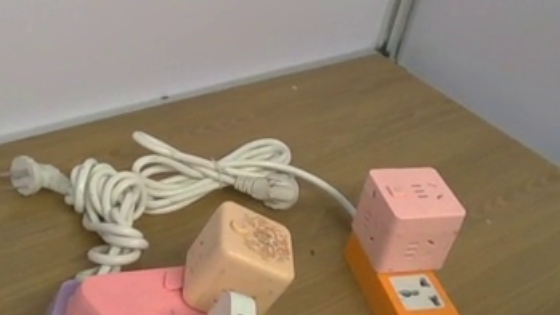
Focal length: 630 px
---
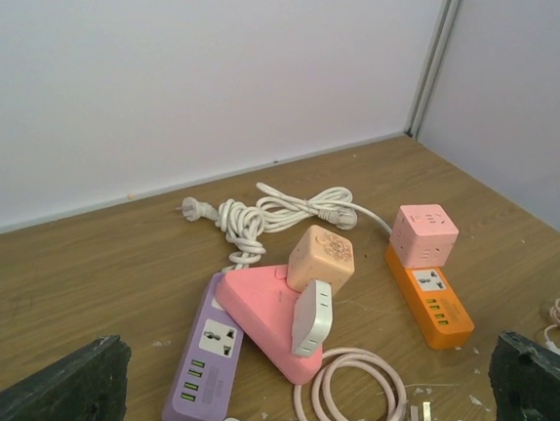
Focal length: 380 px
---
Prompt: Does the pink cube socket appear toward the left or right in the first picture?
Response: right

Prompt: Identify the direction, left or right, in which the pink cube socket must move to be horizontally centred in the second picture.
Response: left

